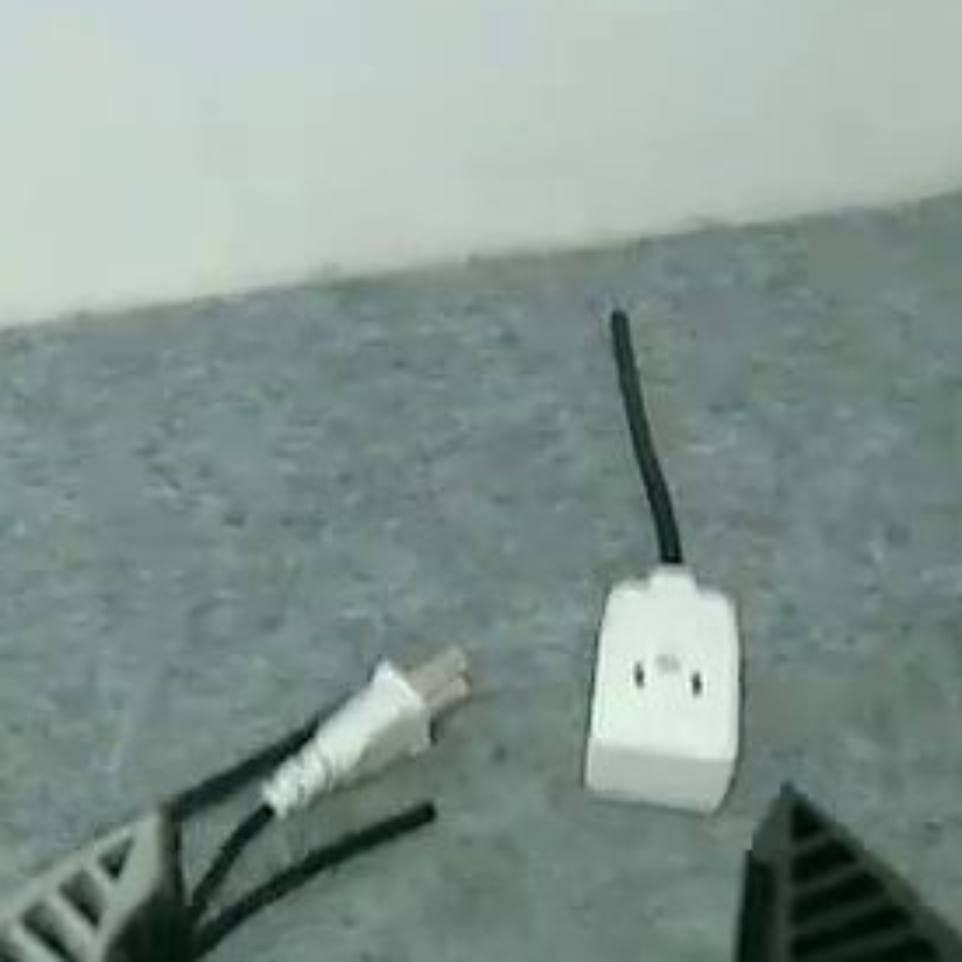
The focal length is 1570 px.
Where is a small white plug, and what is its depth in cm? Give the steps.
Position in the image: (386, 718)
Opposite edges: (300, 809), (459, 651)
Size in the image = sqrt((459 - 300)^2 + (809 - 651)^2) = 224 px
Real size ≈ 4.9 cm
Depth = focal length * real size / size in the image = 1570 * 4.9 / 224 = 34.3 cm
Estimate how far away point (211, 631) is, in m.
0.379
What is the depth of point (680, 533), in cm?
39.8
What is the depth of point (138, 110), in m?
0.445
